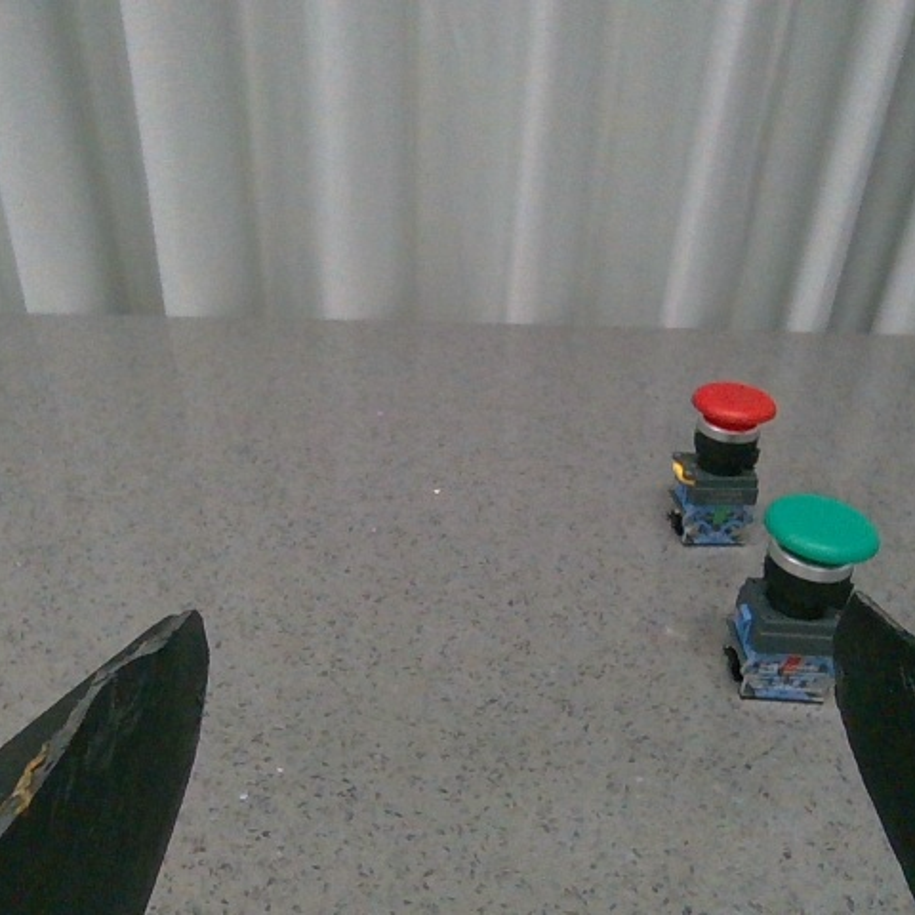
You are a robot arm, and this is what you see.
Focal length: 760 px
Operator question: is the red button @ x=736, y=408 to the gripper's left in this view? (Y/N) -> N.
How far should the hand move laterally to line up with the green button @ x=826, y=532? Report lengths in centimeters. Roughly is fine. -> right: 12
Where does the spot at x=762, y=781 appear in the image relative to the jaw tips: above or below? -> Below.
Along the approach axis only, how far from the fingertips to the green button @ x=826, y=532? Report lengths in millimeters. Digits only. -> 131
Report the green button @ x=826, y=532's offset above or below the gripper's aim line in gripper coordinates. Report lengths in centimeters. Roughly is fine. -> down: 8
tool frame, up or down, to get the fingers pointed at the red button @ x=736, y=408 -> down
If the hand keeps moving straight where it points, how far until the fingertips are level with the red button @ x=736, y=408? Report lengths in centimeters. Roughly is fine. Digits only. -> 23
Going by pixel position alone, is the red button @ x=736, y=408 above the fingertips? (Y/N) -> Y.
